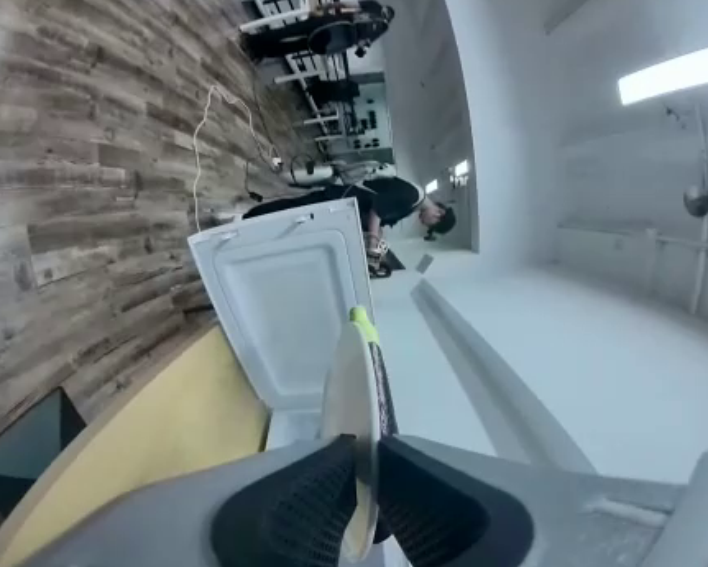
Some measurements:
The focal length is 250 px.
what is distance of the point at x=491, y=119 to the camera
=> It's roughly 224.0 centimetres from the lens.
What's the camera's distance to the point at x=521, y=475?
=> I'd estimate 5.1 centimetres.
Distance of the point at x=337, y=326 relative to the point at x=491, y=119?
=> The distance is about 301.0 centimetres.
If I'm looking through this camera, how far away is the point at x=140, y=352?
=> About 87.9 centimetres.
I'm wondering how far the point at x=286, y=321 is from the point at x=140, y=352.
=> That's roughly 99.2 centimetres.
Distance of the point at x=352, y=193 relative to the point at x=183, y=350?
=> Estimated: 139.2 centimetres.
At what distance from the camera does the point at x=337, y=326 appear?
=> 38.7 centimetres, roughly.
